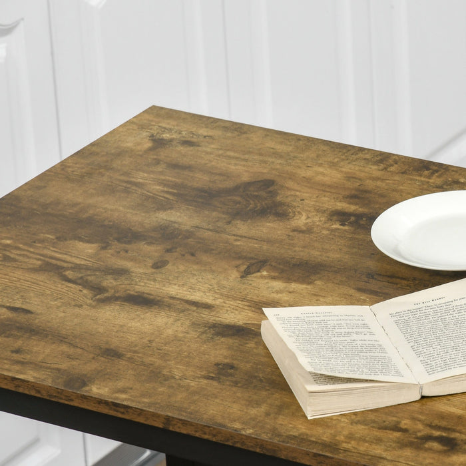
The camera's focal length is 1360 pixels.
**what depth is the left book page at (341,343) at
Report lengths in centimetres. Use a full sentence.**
Seen from the camera, the left book page at (341,343) lies at a depth of 156.0 centimetres.

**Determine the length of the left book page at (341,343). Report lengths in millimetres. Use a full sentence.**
Lengthwise, the left book page at (341,343) comes in at around 193 millimetres.

